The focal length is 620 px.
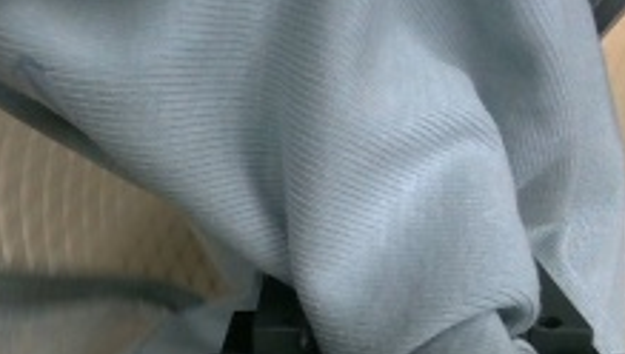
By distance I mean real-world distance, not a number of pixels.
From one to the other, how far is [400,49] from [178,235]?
0.12 metres

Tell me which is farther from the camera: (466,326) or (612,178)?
(612,178)

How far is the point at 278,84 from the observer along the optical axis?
0.259 ft

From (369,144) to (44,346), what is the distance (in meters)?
0.13

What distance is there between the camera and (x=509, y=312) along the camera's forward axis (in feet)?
0.26

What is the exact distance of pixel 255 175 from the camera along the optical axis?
0.269 ft

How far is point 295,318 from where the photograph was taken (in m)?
0.08

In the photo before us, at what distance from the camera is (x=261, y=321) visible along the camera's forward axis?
0.273ft

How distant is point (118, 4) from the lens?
0.08 m

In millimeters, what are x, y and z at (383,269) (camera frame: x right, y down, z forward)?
(9, 12, 78)

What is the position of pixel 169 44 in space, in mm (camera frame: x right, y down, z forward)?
(-17, -16, 77)

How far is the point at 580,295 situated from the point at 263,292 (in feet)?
0.16

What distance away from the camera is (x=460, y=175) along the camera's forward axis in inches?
3.23

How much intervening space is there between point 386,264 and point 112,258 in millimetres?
122

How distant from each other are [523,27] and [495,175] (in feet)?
0.07

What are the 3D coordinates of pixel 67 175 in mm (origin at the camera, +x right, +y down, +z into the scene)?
(-72, 0, 186)

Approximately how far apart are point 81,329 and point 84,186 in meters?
0.04

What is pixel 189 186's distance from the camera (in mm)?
80

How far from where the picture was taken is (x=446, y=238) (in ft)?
0.26

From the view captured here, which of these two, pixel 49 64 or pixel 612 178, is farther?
pixel 612 178

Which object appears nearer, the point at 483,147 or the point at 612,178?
the point at 483,147
